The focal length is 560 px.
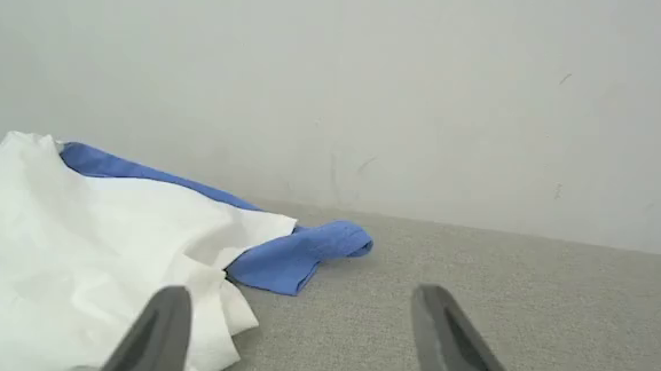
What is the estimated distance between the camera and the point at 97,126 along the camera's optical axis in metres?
0.718

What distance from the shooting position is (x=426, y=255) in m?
0.453

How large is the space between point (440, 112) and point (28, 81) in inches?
20.08

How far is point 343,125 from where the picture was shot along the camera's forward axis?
67.3 centimetres

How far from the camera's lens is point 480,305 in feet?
1.274

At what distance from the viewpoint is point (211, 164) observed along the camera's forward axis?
28.29 inches

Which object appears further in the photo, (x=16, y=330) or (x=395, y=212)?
(x=395, y=212)

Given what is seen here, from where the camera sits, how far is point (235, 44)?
651mm

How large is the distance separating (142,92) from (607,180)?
56.0 centimetres

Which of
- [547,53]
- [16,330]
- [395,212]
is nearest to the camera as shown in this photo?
[16,330]

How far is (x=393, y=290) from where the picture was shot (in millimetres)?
398

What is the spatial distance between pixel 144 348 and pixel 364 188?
0.621 meters

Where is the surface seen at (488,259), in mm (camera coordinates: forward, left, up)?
(455, -126, -61)

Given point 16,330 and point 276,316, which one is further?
point 276,316

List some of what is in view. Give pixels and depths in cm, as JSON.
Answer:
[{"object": "garment", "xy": [50, 283], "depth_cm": 32.7}]

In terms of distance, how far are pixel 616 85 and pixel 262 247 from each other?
0.438 metres

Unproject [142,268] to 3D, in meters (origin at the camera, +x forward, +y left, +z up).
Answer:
(0.359, 0.122, -0.054)

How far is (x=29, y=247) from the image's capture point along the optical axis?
373 millimetres
